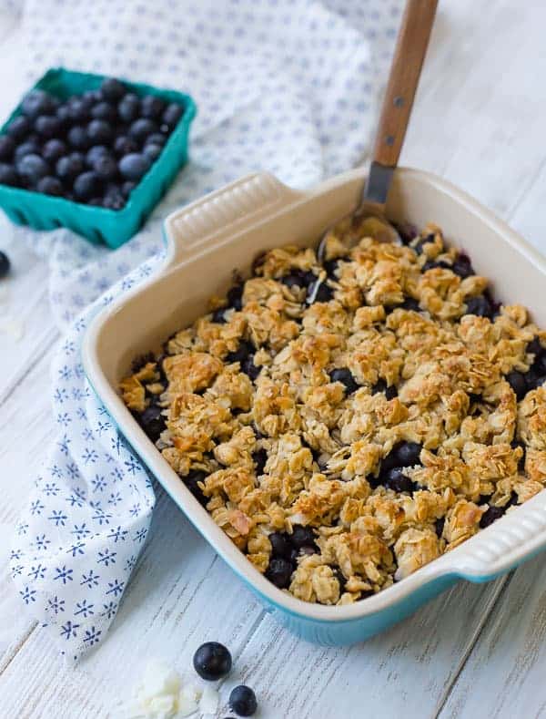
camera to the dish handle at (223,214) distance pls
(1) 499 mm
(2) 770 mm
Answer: (2) 770 mm
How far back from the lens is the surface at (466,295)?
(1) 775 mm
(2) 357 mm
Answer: (1) 775 mm
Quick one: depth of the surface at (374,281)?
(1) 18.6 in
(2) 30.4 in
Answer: (2) 30.4 in
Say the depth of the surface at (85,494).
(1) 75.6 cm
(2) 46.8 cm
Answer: (1) 75.6 cm
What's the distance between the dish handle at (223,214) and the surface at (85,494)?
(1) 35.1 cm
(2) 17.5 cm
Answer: (2) 17.5 cm
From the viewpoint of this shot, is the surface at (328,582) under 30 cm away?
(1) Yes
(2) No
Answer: (2) No
